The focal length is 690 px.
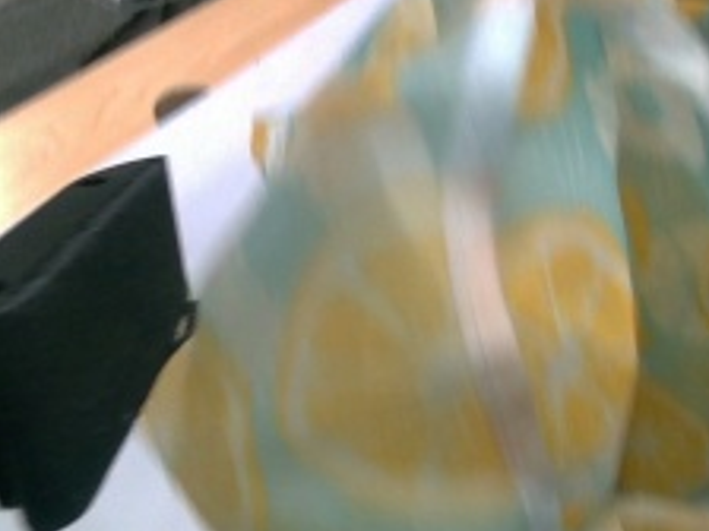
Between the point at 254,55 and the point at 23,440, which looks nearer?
the point at 23,440

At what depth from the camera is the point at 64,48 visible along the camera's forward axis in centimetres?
153.5

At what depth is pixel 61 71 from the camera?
1.488 meters

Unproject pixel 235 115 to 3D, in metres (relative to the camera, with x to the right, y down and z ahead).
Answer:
(-0.077, -0.100, 0.463)

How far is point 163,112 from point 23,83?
1125 millimetres

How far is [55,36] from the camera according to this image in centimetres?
155.9

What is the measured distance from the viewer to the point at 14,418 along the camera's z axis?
0.228 ft

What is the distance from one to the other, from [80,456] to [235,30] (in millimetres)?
534

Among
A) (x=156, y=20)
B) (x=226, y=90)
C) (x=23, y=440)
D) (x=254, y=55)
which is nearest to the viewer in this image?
(x=23, y=440)

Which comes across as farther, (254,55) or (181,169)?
(254,55)

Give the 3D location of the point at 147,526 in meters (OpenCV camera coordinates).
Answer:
(-0.087, 0.111, 0.300)

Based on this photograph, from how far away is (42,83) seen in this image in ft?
4.771

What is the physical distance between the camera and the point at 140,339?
0.089 metres

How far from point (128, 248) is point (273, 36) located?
50.7 centimetres

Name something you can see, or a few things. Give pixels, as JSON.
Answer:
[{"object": "lemon-print bag", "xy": [489, 327]}]

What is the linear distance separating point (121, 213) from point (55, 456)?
2.8 centimetres

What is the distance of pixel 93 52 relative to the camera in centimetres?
153.8

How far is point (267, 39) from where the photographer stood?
0.555m
